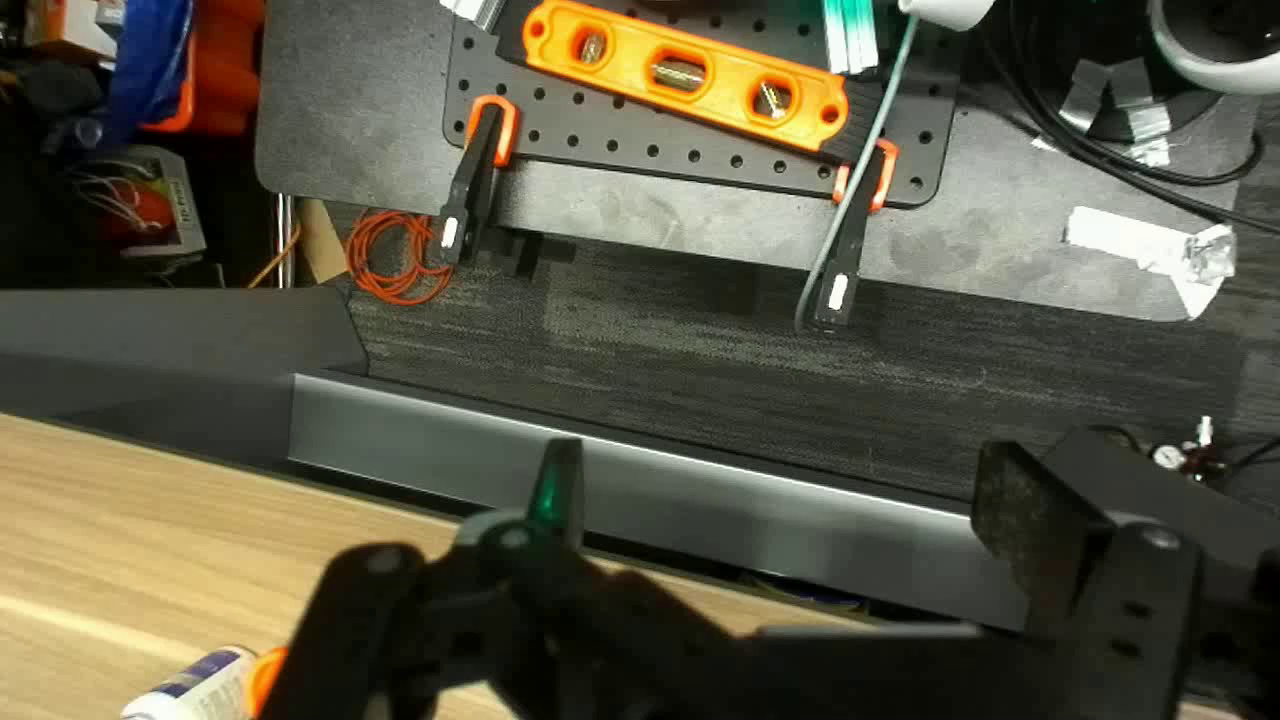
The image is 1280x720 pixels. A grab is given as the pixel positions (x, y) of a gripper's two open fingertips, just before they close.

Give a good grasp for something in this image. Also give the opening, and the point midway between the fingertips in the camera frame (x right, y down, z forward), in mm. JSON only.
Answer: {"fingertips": [[441, 197], [506, 203]], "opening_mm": 45, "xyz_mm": [-108, -105, 468]}

